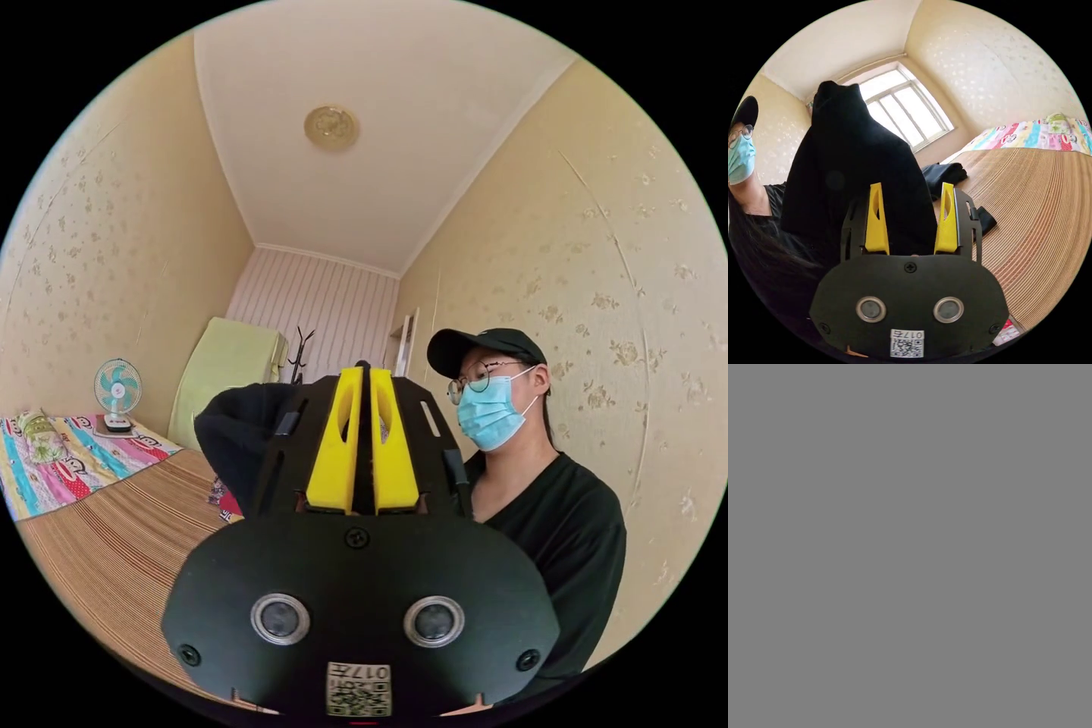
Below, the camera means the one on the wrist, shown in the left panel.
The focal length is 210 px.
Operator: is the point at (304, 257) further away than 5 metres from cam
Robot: no
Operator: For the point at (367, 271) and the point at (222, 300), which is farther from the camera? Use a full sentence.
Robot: Comparing how far the point at (367, 271) and the point at (222, 300) are from the camera, the farther is the point at (367, 271).
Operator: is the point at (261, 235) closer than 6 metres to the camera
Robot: yes
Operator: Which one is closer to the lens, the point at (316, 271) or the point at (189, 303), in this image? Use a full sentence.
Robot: Checking the point at (316, 271) against the point at (189, 303), the one with less depth is the point at (189, 303).
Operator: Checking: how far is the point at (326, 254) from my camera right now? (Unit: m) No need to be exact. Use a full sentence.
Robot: From the lens, the point at (326, 254) is about 3.3 metres away.
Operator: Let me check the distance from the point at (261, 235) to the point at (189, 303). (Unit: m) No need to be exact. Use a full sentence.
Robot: The estimated distance from the point at (189, 303) to the point at (261, 235) is 1.7 metres.
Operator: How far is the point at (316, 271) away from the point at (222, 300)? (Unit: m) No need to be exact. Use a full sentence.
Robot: Between the point at (316, 271) and the point at (222, 300), the distance is 1.6 metres.
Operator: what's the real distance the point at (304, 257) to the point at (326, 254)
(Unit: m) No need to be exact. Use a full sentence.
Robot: The point at (304, 257) and the point at (326, 254) sit about 0.4 metres from each other.
